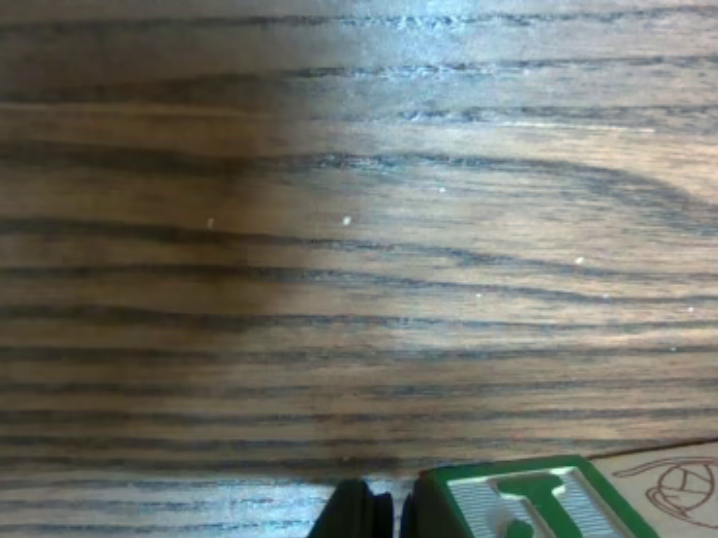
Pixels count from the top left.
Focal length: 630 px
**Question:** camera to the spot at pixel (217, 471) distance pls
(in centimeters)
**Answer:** 9.8 centimeters.

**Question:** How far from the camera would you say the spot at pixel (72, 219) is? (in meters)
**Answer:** 0.085 meters.

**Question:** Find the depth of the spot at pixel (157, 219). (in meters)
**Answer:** 0.087 meters.

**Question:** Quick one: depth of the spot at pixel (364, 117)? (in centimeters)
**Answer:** 8.8 centimeters.

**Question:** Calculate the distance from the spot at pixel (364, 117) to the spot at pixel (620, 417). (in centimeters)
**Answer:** 6.8 centimeters.

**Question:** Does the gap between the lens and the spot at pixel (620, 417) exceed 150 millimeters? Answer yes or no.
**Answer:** No.

